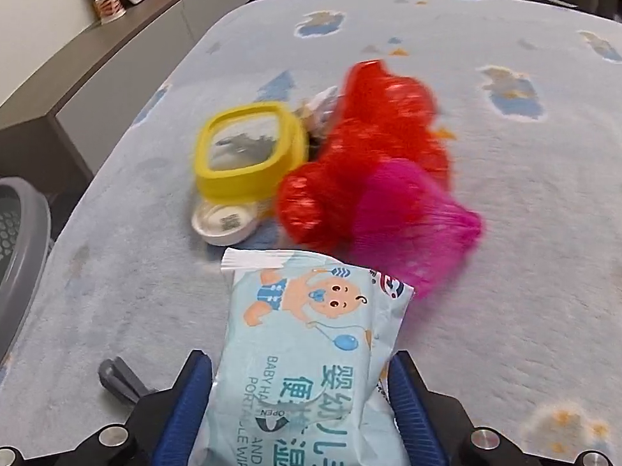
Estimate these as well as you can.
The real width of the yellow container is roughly 2.7 inches.
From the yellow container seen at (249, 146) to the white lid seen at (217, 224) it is 2.0 inches.
